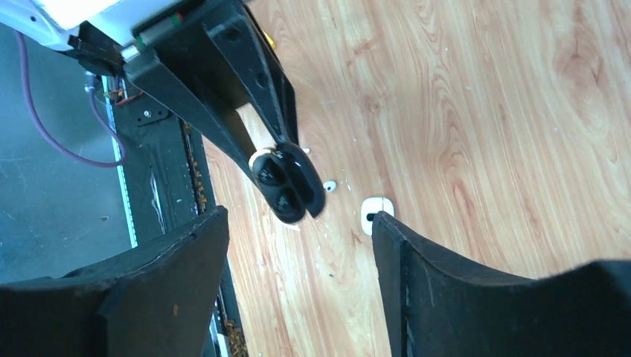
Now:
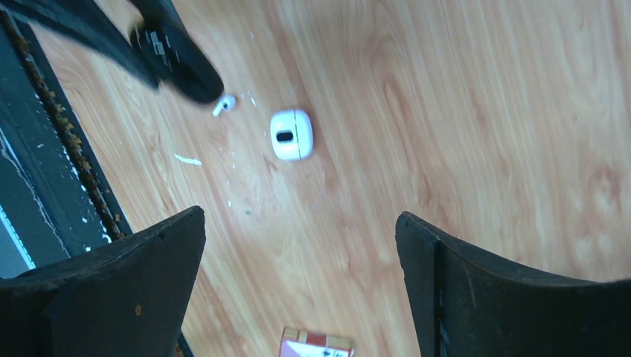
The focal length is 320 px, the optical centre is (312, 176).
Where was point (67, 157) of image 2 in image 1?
[196, 211]
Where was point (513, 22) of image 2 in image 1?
[558, 151]
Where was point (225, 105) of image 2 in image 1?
[328, 187]
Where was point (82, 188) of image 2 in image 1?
hidden
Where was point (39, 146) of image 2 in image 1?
[178, 200]
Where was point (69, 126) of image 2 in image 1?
[201, 188]
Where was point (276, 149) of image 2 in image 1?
[363, 225]
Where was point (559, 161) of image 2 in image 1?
hidden
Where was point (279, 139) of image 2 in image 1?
[368, 219]
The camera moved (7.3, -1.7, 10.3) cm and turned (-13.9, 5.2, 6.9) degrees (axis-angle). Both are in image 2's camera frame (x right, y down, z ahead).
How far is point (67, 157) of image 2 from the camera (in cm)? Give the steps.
In image 1: (196, 211)
Lens distortion: small
Corrected for the turn = (196, 211) rotated by (13.9, -5.2, -6.9) degrees = (163, 149)
Shift in x = 163 - 67 = 96 px
Pixels from centre = 163 - 312 = -149 px
Depth = (focal length * move right - pixels from centre * move ahead) / shift = (320 * 7.3 - (-149) * 10.3) / 96 = (2336 - (-1534.7)) / 96 = 3870.7 / 96 = 40.3 cm
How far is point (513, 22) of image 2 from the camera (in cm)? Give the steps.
In image 1: (558, 151)
Lens distortion: small
Corrected for the turn = (558, 151) rotated by (13.9, -5.2, -6.9) degrees = (518, 46)
Shift in y = 46 - 22 = 24 px
Pixels from centre = 46 - 176 = -130 px
Depth = (focal length * move down - pixels from centre * move ahead) / shift = (320 * (-1.7) - (-130) * 10.3) / 24 = (-544 - (-1339)) / 24 = 795 / 24 = 33.1 cm
